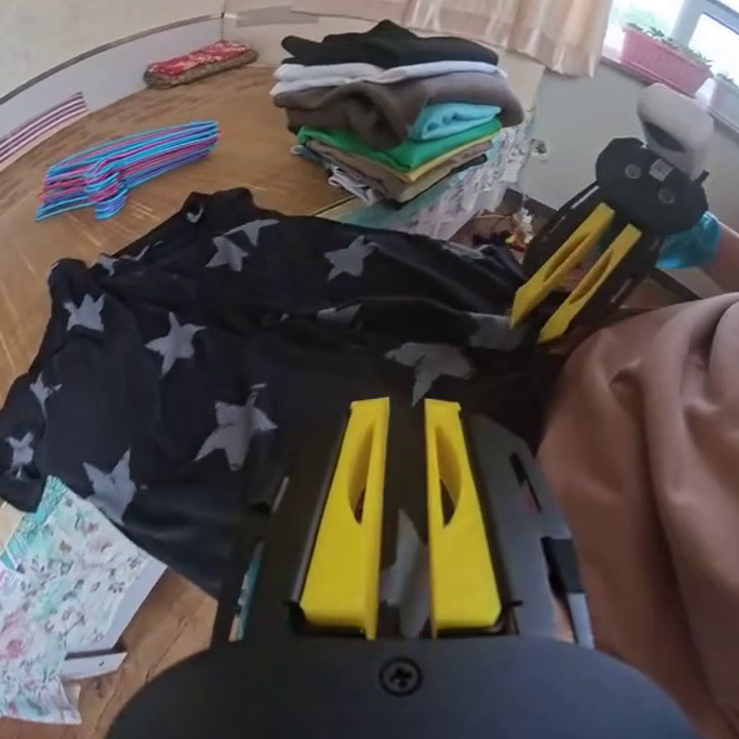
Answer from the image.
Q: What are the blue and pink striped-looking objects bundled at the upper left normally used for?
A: Hanging up clothes
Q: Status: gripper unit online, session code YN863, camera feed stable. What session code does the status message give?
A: YN863
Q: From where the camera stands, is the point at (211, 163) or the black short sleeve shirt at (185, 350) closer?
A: black short sleeve shirt at (185, 350)
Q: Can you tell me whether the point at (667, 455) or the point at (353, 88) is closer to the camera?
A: point at (667, 455)
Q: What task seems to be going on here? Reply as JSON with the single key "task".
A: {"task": "folding laundry"}
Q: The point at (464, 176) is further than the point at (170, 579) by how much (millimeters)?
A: 278
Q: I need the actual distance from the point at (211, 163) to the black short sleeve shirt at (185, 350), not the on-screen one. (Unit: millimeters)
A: 880
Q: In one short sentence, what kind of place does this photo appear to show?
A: It appears to be a room in a home, with a curtained window.
